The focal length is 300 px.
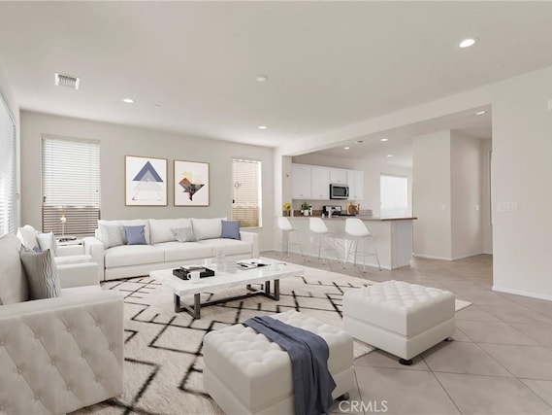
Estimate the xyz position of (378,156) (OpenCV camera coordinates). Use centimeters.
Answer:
(315, -156, 944)

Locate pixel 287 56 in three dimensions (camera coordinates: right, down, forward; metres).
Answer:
(0.12, -1.57, 3.15)

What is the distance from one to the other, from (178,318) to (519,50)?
4.39m

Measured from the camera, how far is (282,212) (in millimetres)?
7556

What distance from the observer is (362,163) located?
10079 millimetres

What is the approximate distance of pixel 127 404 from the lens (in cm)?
167

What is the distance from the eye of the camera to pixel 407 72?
3.58 metres

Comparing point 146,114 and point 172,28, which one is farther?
point 146,114

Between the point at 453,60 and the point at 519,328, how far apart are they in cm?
274

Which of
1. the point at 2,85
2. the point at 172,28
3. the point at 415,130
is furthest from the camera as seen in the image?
the point at 415,130

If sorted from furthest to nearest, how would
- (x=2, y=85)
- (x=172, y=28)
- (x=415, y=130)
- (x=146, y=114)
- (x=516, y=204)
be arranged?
(x=415, y=130) → (x=146, y=114) → (x=516, y=204) → (x=2, y=85) → (x=172, y=28)

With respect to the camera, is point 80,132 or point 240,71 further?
point 80,132

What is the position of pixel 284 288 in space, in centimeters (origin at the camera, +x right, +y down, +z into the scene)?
(11, 108, 407)

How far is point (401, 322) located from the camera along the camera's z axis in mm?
2134

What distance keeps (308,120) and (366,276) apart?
2865 mm

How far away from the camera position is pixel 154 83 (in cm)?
370

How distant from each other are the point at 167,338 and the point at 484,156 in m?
7.67

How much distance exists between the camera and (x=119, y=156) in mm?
5520

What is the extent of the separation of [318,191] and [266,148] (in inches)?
78.3

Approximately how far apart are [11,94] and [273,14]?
3.55 metres

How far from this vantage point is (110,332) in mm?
1641

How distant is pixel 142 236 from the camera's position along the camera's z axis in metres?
5.05

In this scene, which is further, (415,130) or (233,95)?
(415,130)
